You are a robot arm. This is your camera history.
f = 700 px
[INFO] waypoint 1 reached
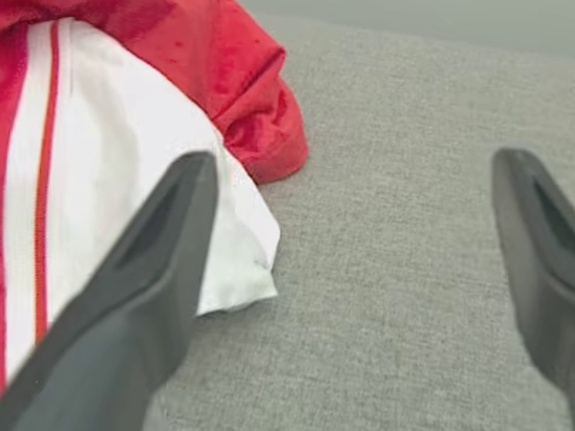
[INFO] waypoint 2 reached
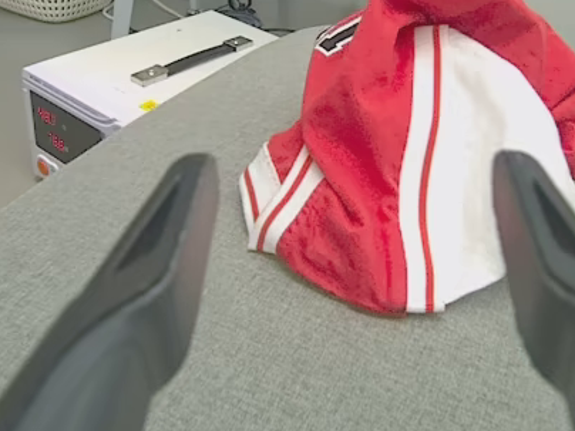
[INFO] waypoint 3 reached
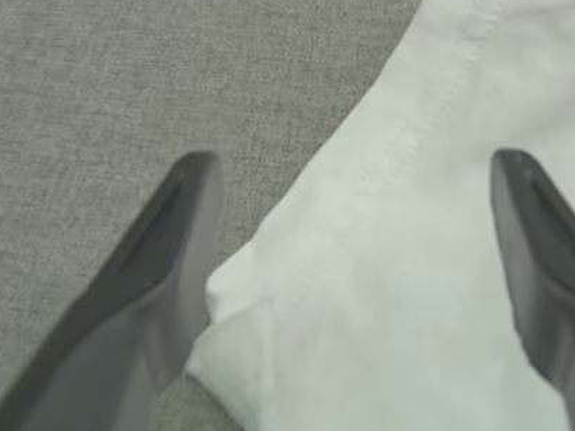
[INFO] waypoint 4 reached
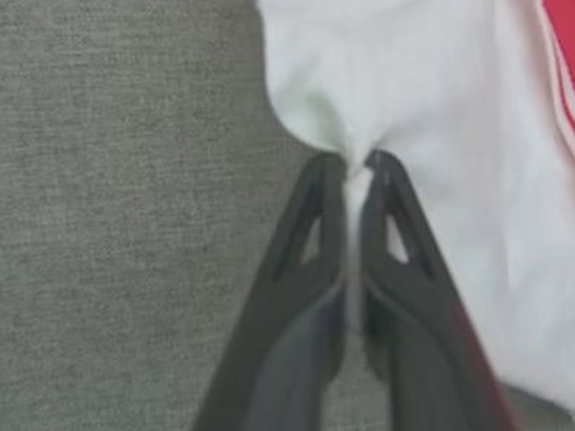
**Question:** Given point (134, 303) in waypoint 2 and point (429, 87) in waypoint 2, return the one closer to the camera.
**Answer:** point (134, 303) in waypoint 2

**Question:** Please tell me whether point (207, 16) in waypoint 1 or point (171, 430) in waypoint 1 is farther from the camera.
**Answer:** point (207, 16) in waypoint 1

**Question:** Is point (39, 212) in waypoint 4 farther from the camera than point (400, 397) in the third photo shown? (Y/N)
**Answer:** Y.

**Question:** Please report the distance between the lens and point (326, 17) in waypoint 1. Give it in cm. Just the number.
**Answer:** 71.6

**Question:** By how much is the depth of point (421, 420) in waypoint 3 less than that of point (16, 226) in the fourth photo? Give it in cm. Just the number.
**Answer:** 2.3

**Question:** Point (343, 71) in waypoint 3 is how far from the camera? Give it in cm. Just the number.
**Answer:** 17.5

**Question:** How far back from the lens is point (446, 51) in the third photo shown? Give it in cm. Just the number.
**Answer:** 16.4

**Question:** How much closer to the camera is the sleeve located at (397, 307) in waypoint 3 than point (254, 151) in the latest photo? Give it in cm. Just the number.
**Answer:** 2.4

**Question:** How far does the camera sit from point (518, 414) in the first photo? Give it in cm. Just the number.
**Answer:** 23.2

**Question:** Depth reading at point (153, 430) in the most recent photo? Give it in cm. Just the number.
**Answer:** 16.7

